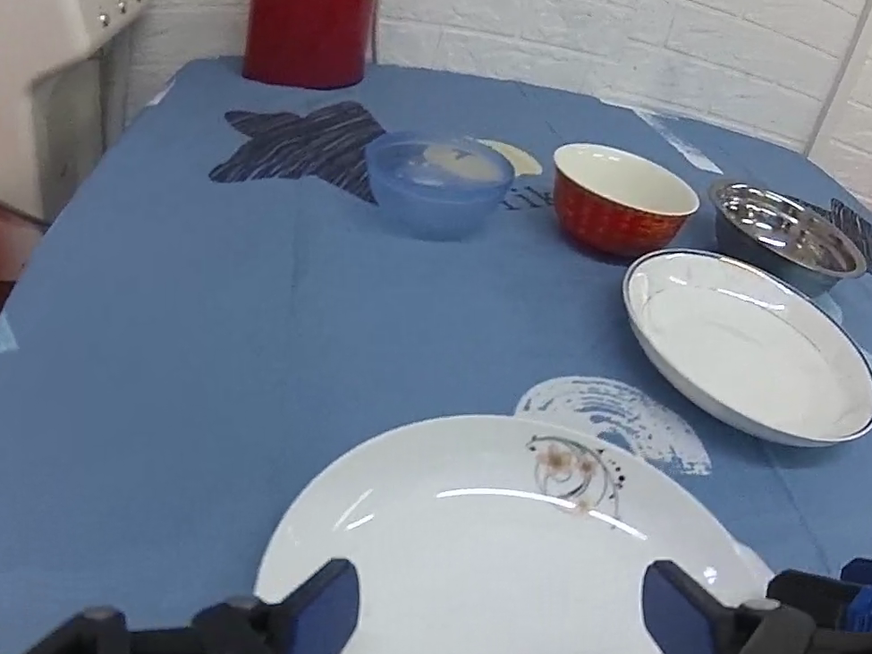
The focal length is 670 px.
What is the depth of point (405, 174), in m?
0.46
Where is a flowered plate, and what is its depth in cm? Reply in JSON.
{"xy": [500, 544], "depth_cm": 24.6}
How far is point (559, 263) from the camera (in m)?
0.45
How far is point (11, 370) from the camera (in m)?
0.27
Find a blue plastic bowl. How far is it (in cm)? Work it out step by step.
Position in the image: (455, 205)
Endpoints: (369, 179), (504, 196)
Size in pixels = √((504 − 369)² + (196 − 179)²) = 136 px
Actual size ≈ 8.8 cm
Depth = focal length × actual size ÷ size in pixels = 670 × 8.8 ÷ 136 = 43.4 cm
